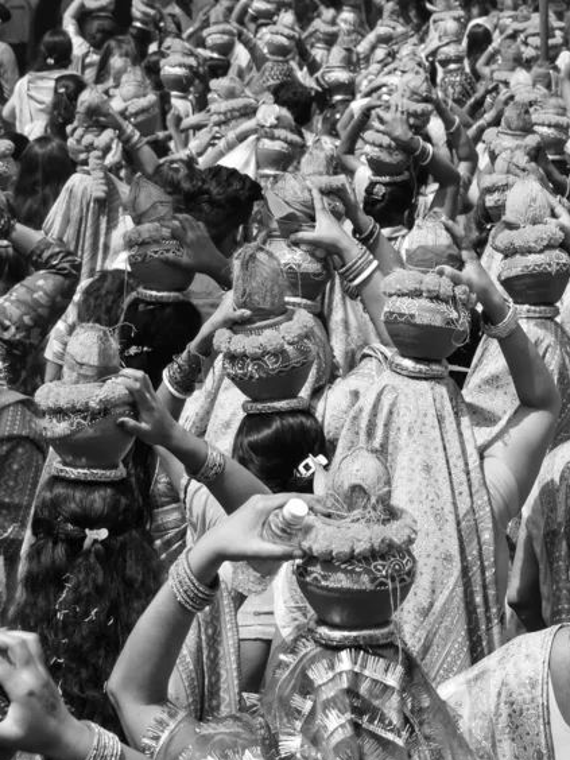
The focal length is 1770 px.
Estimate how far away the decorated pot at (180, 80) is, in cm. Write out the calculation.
Edges: (160, 79), (195, 79)
True span ~ 21.7 cm
Span in pixels = 195 - 160 = 35 px
Distance = focal length * true span / span in pixels = 1770 * 21.7 / 35 = 1097.4 cm
